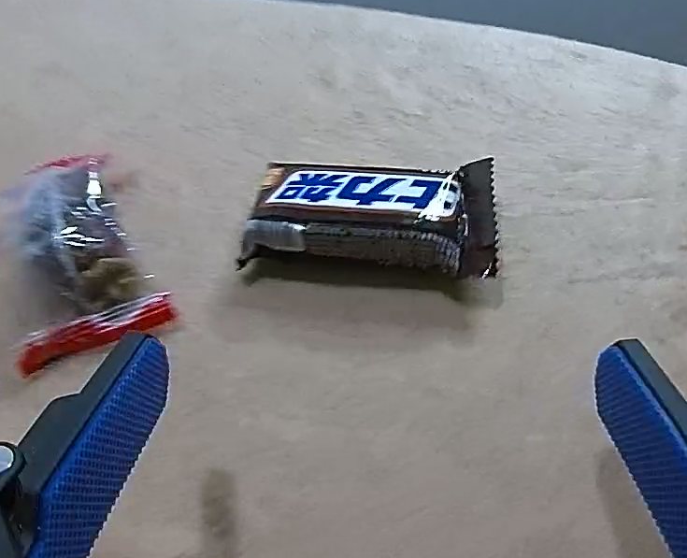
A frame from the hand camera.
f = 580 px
Please report the distance between the lens and the bar at pixel (374, 219). In cm, please.
~16.4 centimeters
Figure out whether the bag at pixel (80, 248) or the spot at pixel (572, 109) is nearer the camera.
The bag at pixel (80, 248)
How far from the camera would you say the spot at pixel (431, 511) is, in cm?
~13.3 centimeters
How far does the spot at pixel (286, 469) lie from the point of view of this shot, in cm?
~14.4 centimeters
